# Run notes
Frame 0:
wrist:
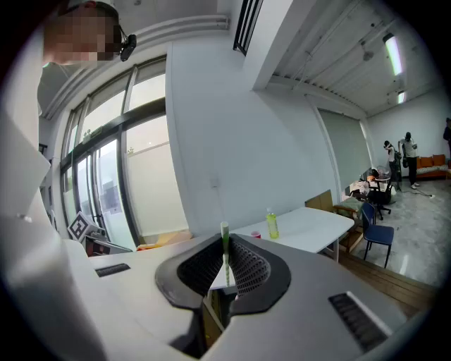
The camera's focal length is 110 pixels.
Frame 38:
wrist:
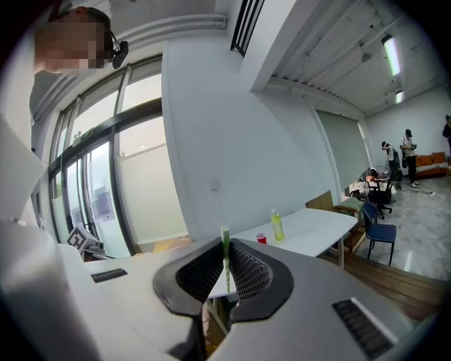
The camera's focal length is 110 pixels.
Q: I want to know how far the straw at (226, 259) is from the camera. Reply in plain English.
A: It's about 0.097 metres away.
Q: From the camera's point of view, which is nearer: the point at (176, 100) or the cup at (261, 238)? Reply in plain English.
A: The cup at (261, 238) is the nearer one.
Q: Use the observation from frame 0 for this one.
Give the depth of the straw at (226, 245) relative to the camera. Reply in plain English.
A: Around 0.100 metres.
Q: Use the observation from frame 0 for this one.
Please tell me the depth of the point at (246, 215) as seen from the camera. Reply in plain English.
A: The point at (246, 215) sits about 1.081 metres away.
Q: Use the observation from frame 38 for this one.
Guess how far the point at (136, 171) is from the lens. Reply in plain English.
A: Looks like 1.279 metres.
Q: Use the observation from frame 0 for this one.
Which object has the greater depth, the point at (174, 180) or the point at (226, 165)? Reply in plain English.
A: It would be the point at (174, 180).
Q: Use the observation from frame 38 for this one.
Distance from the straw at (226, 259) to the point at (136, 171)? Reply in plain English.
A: I get 1.714 metres.
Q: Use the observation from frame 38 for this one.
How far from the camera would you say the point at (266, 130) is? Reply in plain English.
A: Maybe 1.222 metres.
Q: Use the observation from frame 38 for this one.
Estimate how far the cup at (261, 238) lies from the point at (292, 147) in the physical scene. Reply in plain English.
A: It comes to 1.194 metres.
